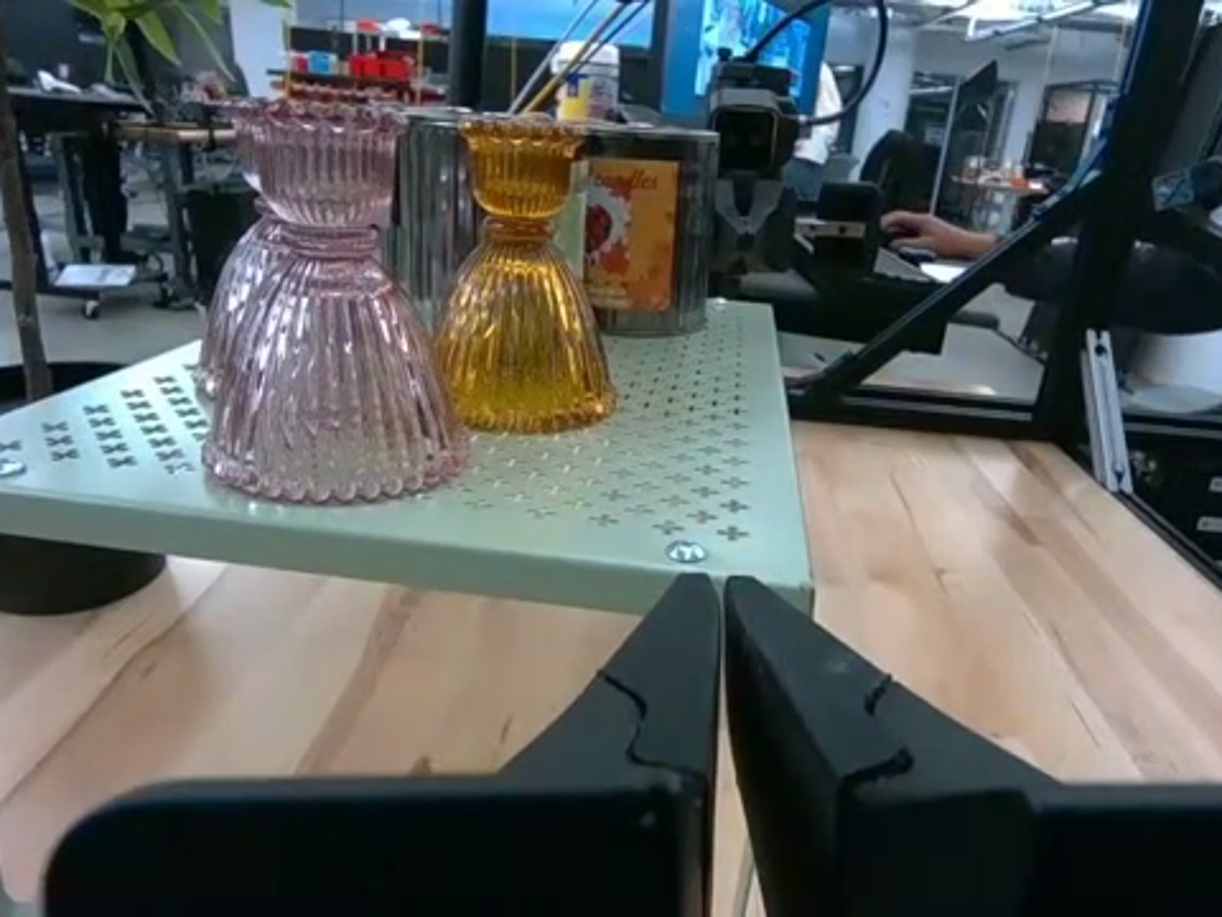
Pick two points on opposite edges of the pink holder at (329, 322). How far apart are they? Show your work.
Actual size ≈ 9.6 cm
Opposite edges: (334, 105), (334, 503)
Size in the image = 503 − 105 = 398 px
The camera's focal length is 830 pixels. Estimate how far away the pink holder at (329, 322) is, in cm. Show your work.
Distance = focal length × actual size / size in the image = 830 × 9.6 / 398 = 20.0 cm
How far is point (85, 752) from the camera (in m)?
0.32
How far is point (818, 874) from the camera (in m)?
0.07
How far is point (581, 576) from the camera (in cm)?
18.2
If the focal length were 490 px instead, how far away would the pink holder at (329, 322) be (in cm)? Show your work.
Distance = focal length × actual size / size in the image = 490 × 9.6 / 398 = 11.8 cm
